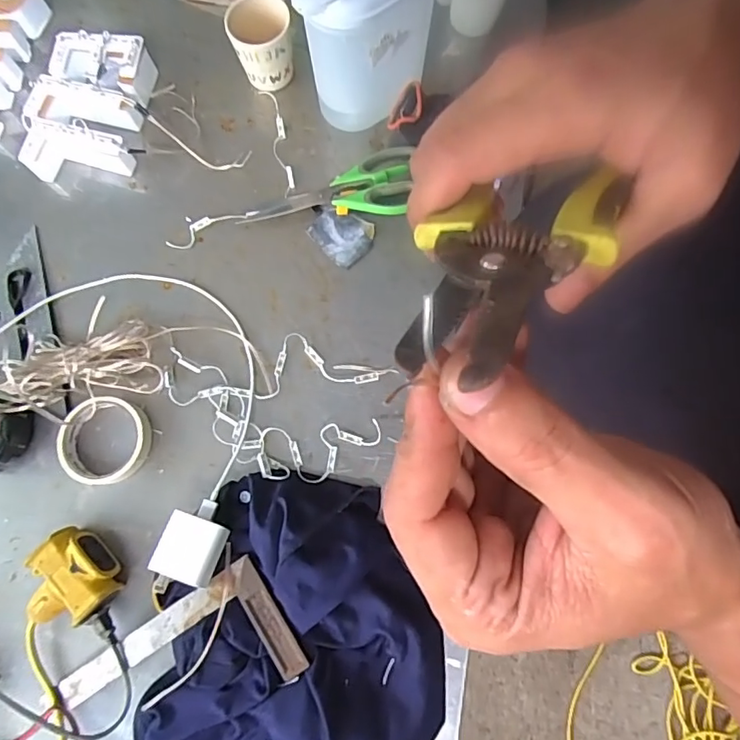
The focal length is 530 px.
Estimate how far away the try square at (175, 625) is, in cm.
49.7
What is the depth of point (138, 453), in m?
0.549
